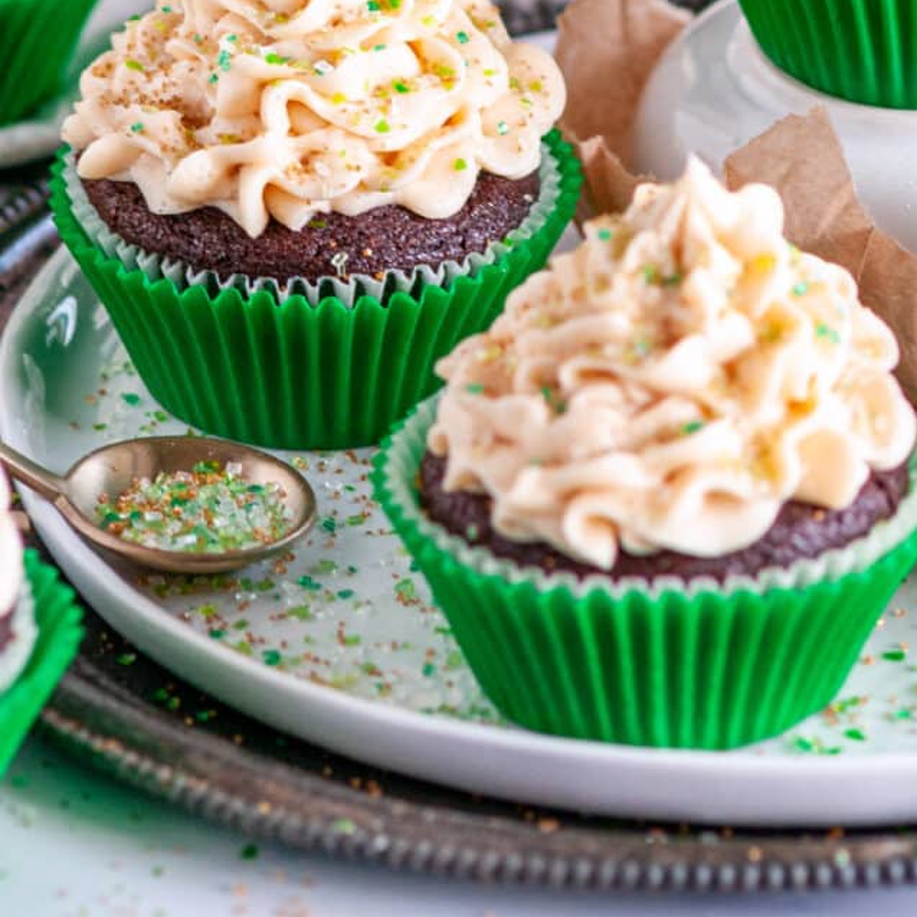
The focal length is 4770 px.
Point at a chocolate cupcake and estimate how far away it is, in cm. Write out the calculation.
Position in the image: (671, 480)
Edges: (552, 732), (776, 197)
Size in pixels = sqrt((776 - 552)^2 + (732 - 197)^2) = 580 px
Real size: about 6.9 cm
Distance from the camera = focal length * real size / size in pixels = 4770 * 6.9 / 580 = 56.7 cm
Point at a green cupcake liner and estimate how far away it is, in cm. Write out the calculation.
Position in the image: (662, 622)
Edges: (445, 616), (870, 626)
Size in pixels = sqrt((870 - 445)^2 + (626 - 616)^2) = 425 px
Real size: about 5.1 cm
Distance from the camera = focal length * real size / size in pixels = 4770 * 5.1 / 425 = 57.2 cm
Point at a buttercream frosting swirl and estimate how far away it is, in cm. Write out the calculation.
Position in the image: (314, 78)
Edges: (81, 95), (553, 64)
Size in pixels = sqrt((553 - 81)^2 + (95 - 64)^2) = 473 px
Real size: about 6.3 cm
Distance from the camera = focal length * real size / size in pixels = 4770 * 6.3 / 473 = 63.5 cm
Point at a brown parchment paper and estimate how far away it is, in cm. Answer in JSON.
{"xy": [795, 150], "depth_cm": 64.2}
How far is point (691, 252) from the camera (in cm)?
57.4
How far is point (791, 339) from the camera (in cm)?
57.1
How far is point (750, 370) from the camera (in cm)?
56.8
